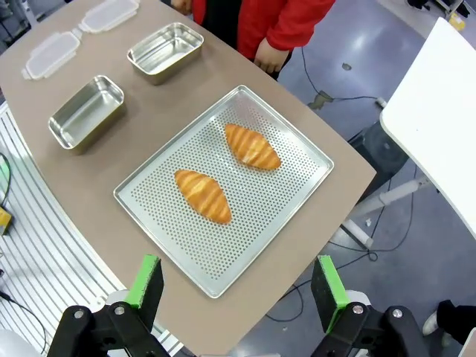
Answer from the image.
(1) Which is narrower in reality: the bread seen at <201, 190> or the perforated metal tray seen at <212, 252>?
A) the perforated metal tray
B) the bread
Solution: B) the bread
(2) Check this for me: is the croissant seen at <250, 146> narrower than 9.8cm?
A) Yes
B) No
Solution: A) Yes
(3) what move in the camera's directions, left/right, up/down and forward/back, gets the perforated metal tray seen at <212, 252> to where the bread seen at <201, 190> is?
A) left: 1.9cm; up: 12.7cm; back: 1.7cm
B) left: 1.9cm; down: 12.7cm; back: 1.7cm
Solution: A) left: 1.9cm; up: 12.7cm; back: 1.7cm
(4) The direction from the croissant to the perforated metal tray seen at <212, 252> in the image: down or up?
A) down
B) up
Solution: A) down
